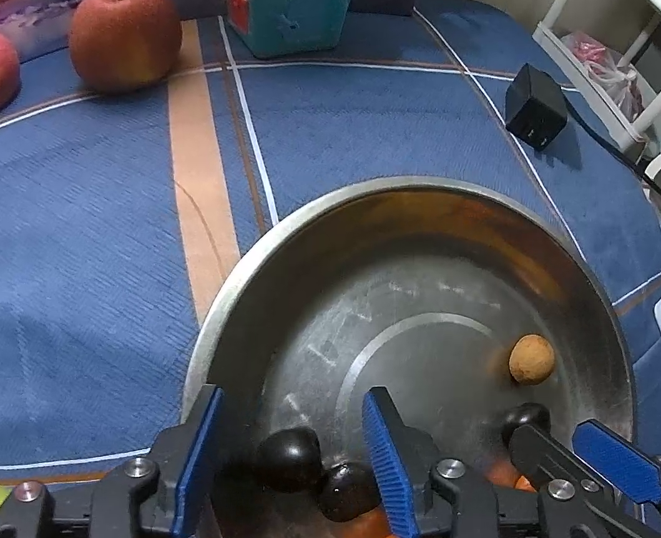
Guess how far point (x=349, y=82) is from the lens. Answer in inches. About 9.5 in from the camera.
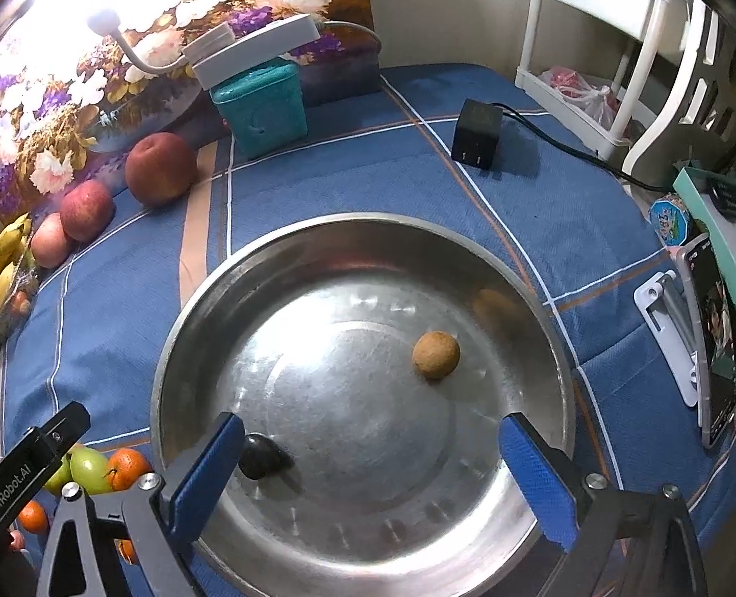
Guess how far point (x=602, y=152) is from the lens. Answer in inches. About 11.5 in from the camera.
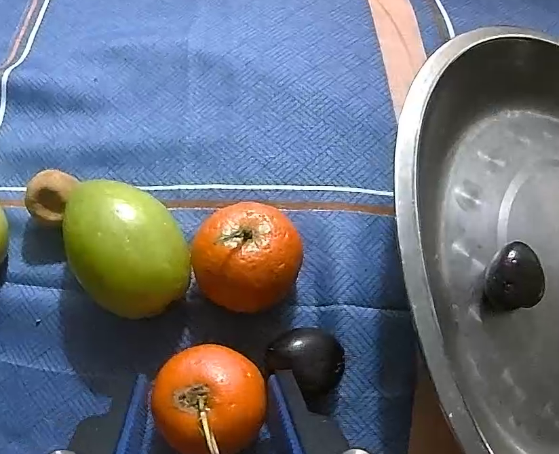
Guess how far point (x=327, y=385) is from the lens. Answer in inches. About 4.8 in from the camera.
